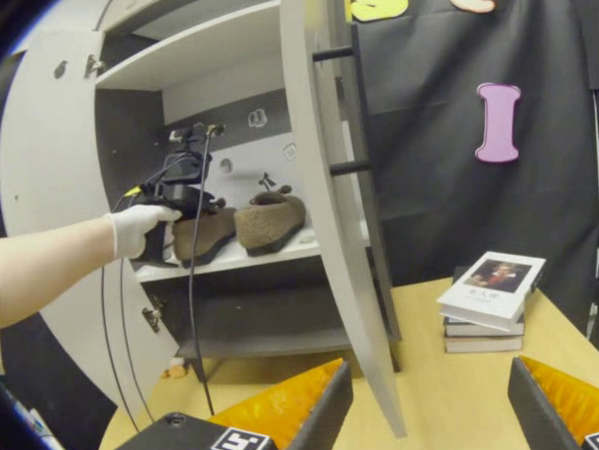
The straight-line distance between the spot at <398, 373> and the held shoe near <204, 231> is 46.2 centimetres.
The held shoe near <204, 231> appears at a camera distance of 52.3 centimetres.
Of the spot at <184, 362> and the spot at <441, 237>, the camera is farther from the spot at <441, 237>.
